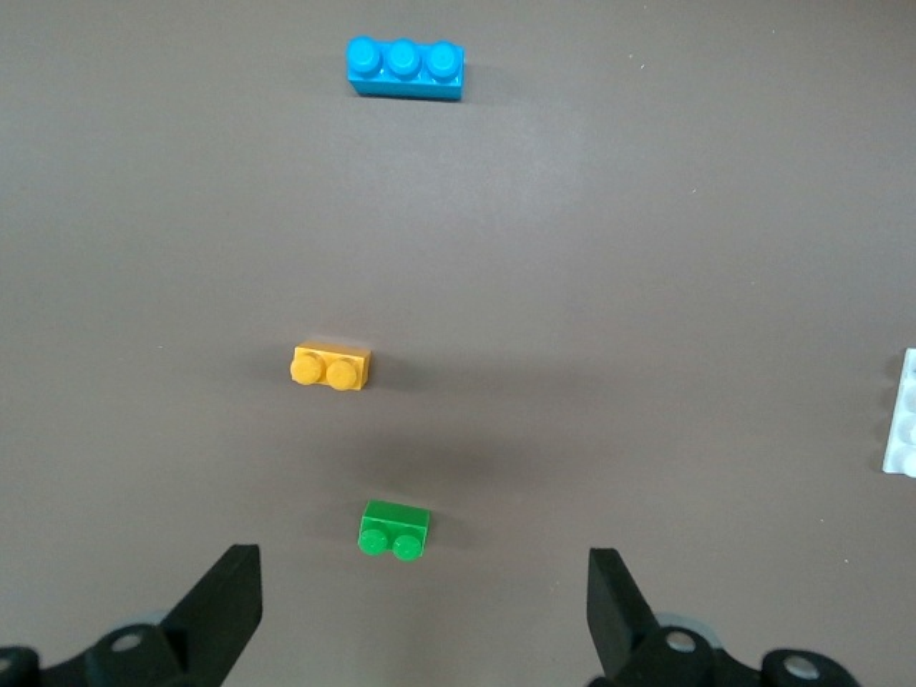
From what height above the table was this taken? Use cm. 52.3 cm
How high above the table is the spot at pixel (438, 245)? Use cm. 0.0 cm
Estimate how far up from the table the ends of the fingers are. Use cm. 37.2 cm
